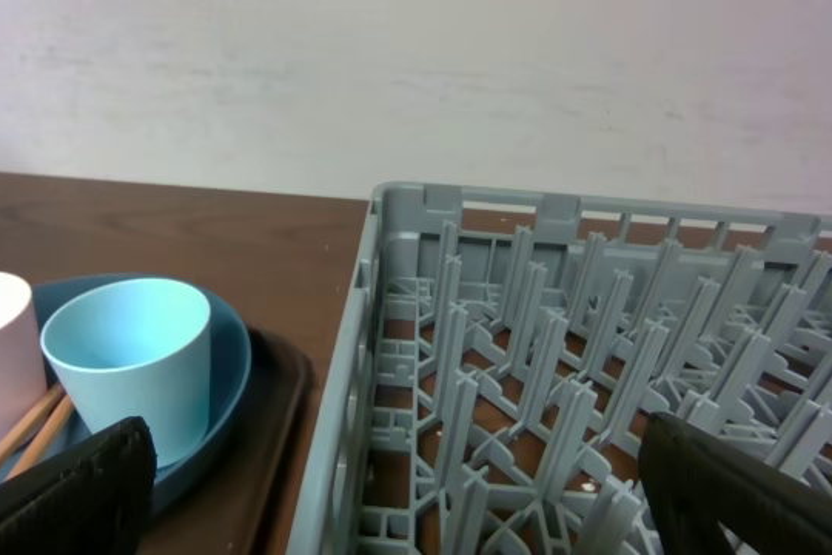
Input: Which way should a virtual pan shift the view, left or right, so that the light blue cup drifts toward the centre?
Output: left
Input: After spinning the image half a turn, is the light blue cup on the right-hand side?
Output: yes
